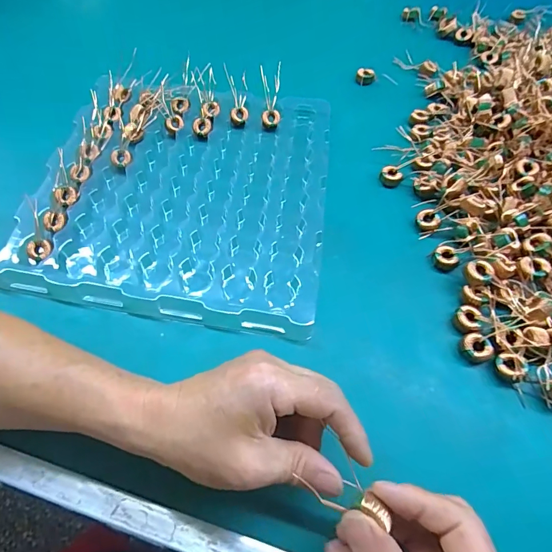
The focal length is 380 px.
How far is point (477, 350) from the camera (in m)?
0.297
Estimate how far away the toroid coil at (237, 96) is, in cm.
45.4
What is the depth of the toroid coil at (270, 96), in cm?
44.9
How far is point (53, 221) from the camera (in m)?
0.362
